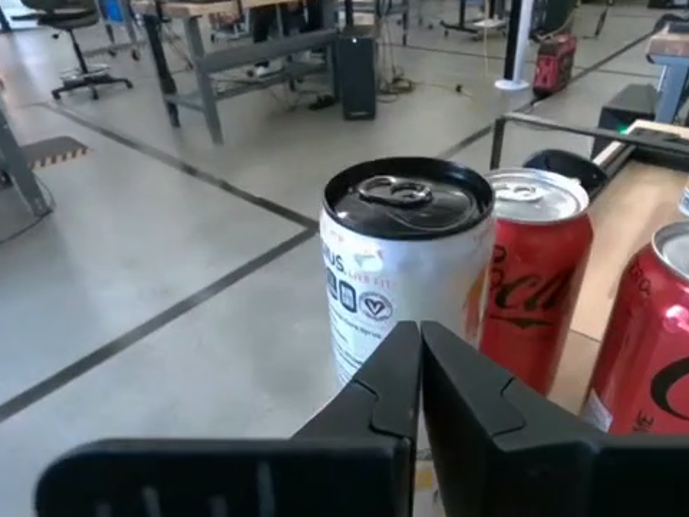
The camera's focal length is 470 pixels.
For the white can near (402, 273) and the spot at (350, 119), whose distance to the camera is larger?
the spot at (350, 119)

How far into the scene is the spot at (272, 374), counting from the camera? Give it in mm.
Looks like 1496 mm.

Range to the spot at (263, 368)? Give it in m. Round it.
Roughly 1.52 m from the viewpoint.

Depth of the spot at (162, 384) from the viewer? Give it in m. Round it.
About 1.50 m.

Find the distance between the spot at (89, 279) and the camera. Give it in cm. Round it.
202 cm or so.

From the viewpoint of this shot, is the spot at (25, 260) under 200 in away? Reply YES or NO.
YES

